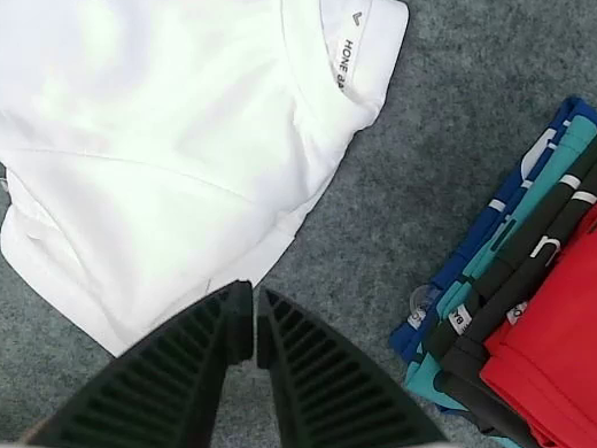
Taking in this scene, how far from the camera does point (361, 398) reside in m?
0.092

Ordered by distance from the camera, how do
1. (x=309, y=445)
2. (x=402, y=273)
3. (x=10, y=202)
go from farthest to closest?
1. (x=402, y=273)
2. (x=10, y=202)
3. (x=309, y=445)

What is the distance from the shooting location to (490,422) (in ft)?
0.789

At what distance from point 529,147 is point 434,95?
6.1 centimetres

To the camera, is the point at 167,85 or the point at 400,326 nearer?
the point at 167,85

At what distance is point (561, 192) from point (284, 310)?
0.596ft

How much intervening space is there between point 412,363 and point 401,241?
0.062 meters

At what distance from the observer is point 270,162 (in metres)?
0.241

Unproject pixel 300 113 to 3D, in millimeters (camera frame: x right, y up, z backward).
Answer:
(1, 51, -239)

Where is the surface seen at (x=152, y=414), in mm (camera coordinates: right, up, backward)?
(-25, -32, -88)

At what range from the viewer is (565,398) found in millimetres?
219

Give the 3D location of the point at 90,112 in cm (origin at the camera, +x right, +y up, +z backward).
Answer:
(-9.4, 5.1, -23.2)

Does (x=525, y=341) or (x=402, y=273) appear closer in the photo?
(x=525, y=341)

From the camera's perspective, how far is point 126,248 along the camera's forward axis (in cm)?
24.3

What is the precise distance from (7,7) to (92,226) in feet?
0.333

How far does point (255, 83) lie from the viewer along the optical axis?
237mm

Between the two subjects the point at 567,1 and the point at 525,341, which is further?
the point at 567,1

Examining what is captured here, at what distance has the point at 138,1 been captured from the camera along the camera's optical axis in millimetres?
226

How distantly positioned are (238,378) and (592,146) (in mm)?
212

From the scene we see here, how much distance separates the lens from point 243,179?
0.241 metres

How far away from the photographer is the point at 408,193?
27.3 centimetres

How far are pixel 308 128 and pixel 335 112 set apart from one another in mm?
15

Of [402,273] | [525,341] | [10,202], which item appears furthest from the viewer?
[402,273]
